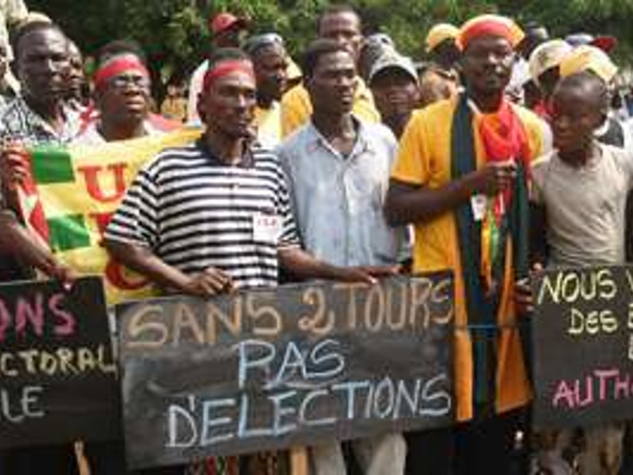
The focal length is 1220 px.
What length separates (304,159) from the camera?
4851 mm

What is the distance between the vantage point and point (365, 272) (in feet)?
15.2

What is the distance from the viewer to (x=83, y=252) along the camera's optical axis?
4825mm

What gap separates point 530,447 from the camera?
5308 millimetres

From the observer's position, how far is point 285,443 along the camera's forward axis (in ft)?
15.0

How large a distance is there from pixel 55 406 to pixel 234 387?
25.6 inches

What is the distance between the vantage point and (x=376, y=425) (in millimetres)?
4683

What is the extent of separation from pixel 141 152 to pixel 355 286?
105cm

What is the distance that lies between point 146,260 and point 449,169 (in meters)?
1.22

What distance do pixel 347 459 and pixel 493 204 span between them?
128 centimetres

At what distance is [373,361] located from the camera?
4640 millimetres

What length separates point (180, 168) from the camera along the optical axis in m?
4.40

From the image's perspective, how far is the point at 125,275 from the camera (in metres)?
4.77

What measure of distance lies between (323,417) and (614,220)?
1.41m

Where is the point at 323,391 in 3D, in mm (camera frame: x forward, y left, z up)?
(4599, -26, -580)

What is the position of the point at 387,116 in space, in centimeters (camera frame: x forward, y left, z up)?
(600, -35, 60)

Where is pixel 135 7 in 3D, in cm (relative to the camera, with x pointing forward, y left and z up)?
(1659, 245, 312)

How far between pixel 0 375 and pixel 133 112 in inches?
49.4
